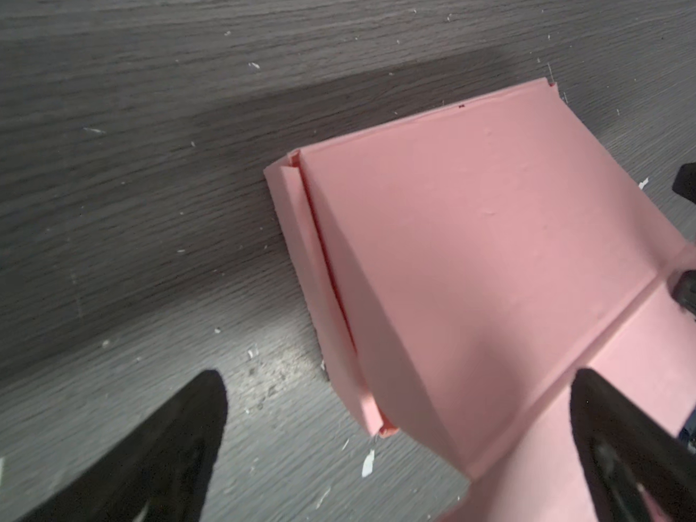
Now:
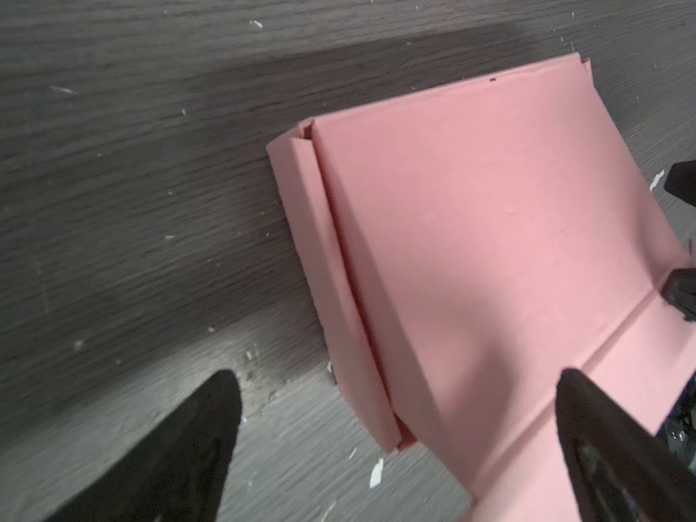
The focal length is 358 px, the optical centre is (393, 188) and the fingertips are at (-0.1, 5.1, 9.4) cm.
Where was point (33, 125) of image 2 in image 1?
[70, 160]
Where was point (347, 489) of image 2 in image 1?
[341, 477]
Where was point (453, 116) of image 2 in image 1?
[423, 142]
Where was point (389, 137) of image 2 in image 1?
[367, 160]
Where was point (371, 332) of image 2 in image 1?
[351, 331]
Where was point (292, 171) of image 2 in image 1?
[283, 193]
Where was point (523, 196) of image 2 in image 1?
[500, 199]
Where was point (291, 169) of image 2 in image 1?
[282, 192]
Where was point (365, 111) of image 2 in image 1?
[344, 140]
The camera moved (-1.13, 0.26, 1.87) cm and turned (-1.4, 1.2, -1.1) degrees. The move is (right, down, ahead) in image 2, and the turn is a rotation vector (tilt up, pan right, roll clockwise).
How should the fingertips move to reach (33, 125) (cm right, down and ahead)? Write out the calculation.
In image 1: (70, 160)
Lens distortion: small
Corrected for the turn = (70, 160) rotated by (1.4, -1.2, 1.1) degrees = (56, 144)
Parallax in x = 56 - 33 = 23 px
Pixels from centre = 56 - 393 = -337 px
Depth = (focal length * move right - pixels from centre * move ahead) / parallax = (358 * (-1.13) - (-337) * 1.87) / 23 = (-404.54 - (-630.19)) / 23 = 225.65 / 23 = 9.8 cm
Right of the camera = (x - centre x) * depth / focal length = (33 - 393) * 9.8 / 358 = -9.9 cm
Down from the camera = (y - centre y) * depth / focal length = (125 - 188) * 9.8 / 358 = -1.7 cm
From the fingertips = (right, down, depth) - fingertips = (-9.9, -1.7, 9.8) - (-0.1, 5.1, 9.4) = (-9.8, -6.8, 0.4) cm
Is that point where the fingertips would close? no
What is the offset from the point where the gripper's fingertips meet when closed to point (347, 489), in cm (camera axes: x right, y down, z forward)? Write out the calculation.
In image 1: (341, 477)
Lens distortion: small
Corrected for the turn = (341, 477) rotated by (1.4, -1.2, 1.1) degrees = (329, 463)
Parallax in y = 463 - 489 = -26 px
Pixels from centre = 463 - 188 = 275 px
Depth = (focal length * move down - pixels from centre * move ahead) / parallax = (358 * 0.26 - 275 * 1.87) / (-26) = (93.08 - 514.25) / (-26) = -421.17 / (-26) = 16.2 cm
Right of the camera ~ -2.1 cm
Down from the camera ~ 12.8 cm
From the fingertips = (right, down, depth) - fingertips = (-2.1, 12.8, 16.2) - (-0.1, 5.1, 9.4) = (-2.0, 7.7, 6.8) cm
Is that point where the fingertips would close? no
